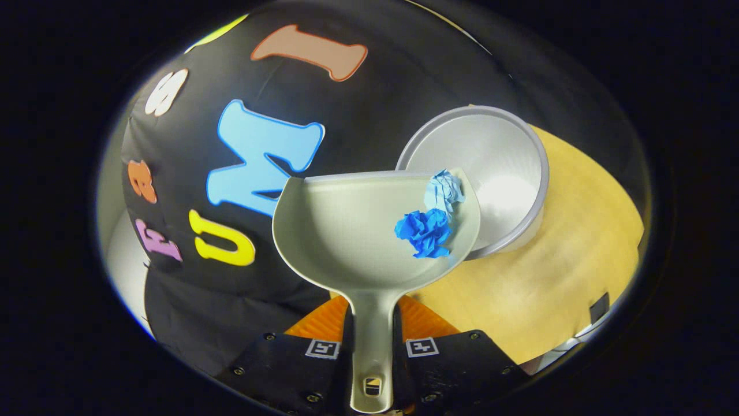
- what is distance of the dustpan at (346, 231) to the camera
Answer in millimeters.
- Maybe 178 millimeters.
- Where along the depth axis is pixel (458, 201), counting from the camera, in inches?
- Somewhere near 6.8 inches.
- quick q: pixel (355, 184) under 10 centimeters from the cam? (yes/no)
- No
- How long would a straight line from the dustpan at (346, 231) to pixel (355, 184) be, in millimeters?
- roughly 58 millimeters
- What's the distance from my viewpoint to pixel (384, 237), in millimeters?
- 171 millimeters, roughly.
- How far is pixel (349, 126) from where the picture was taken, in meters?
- Roughly 0.375 meters from the viewpoint.
